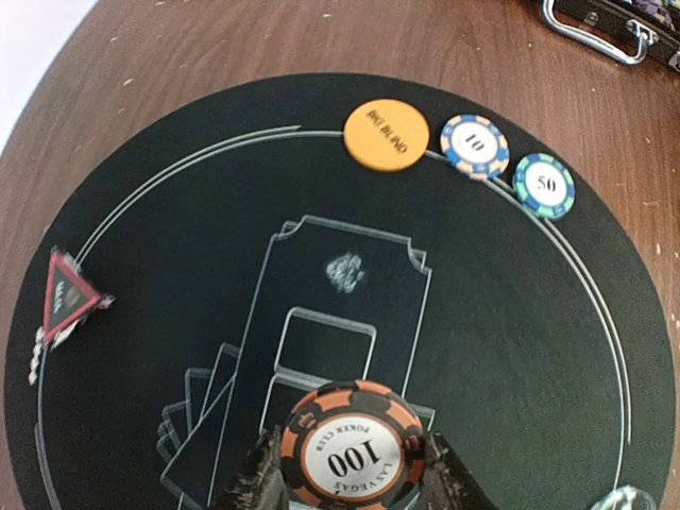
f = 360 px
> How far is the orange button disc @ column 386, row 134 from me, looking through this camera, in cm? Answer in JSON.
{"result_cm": 19.8}
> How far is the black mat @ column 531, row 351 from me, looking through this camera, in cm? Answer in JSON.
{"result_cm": 17.0}
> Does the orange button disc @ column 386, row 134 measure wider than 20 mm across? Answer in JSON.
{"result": true}
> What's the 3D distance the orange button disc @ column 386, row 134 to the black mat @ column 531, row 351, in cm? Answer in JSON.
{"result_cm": 14.6}
